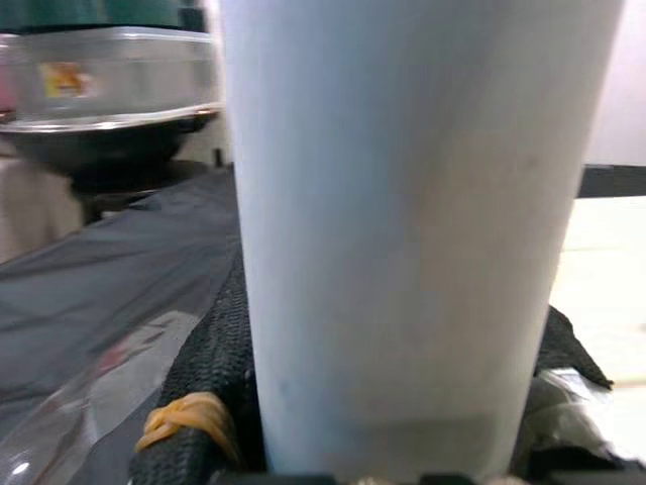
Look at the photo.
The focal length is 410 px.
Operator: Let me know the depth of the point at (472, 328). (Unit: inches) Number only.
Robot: 2.3
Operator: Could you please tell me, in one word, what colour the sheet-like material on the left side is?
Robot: Grey
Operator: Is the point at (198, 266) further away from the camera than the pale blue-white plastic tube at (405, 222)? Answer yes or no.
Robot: yes
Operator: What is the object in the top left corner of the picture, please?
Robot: It is a clear, rounded container with a dark base and a small orange and yellow label.
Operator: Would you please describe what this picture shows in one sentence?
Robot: A large, pale, smooth cylindrical object fills the middle of a close-up view, with dark woven material, an orange-yellow band and clear plastic around it, and a blurry clear container in the background.
